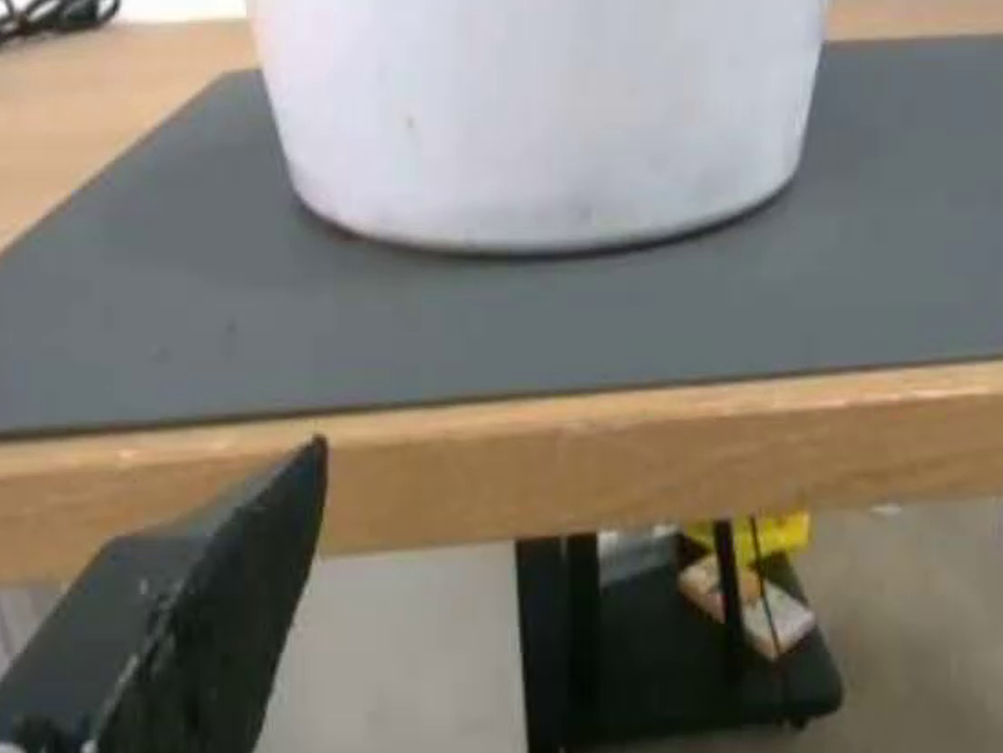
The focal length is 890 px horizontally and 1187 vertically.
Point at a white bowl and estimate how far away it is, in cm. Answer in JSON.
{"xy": [538, 42], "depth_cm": 24.4}
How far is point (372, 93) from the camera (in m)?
0.254
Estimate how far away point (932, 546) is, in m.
1.603
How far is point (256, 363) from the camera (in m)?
0.233
